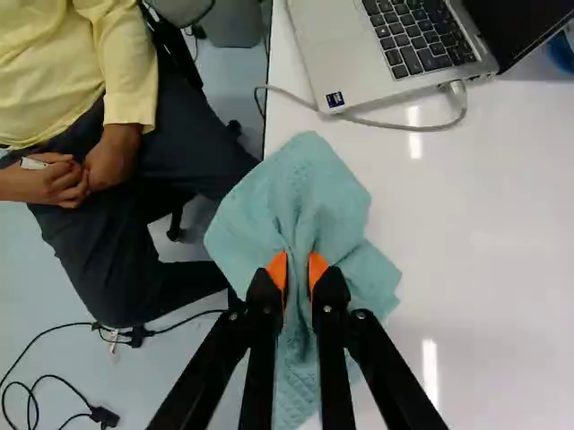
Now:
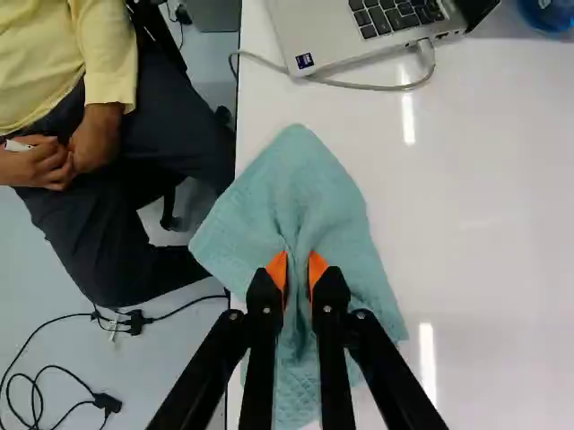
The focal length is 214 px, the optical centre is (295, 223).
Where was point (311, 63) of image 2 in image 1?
[342, 102]
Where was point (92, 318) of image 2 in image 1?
[93, 328]
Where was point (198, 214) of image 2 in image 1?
[205, 226]
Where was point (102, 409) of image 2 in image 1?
[98, 423]
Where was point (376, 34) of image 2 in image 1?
[407, 74]
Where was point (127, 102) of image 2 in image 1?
[147, 123]
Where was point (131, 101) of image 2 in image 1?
[151, 122]
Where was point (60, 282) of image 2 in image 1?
[63, 290]
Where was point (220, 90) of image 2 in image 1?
[234, 106]
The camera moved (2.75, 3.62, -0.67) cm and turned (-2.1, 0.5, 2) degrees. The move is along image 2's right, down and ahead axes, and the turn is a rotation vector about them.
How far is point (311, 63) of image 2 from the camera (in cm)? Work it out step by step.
In image 1: (342, 102)
Lens distortion: small
Without the rotation = (342, 102) rotated by (2.1, -0.5, -2) degrees = (337, 90)
Disparity in y = 90 − 63 = 27 px
Pixels from centre = 90 − 223 = -133 px
Depth = (focal length × move down − pixels from centre × move ahead) / disparity = (214 × 3.62 − (-133) × (-0.67)) / 27 = (774.68 − 89.11) / 27 = 685.57 / 27 = 25.4 cm
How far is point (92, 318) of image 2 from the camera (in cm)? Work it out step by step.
In image 1: (93, 328)
Lens distortion: small
Without the rotation = (93, 328) rotated by (2.1, -0.5, -2) degrees = (97, 326)
Disparity in y = 326 − 318 = 8 px, too small to triangulate
Depth ≈ 99.8 cm
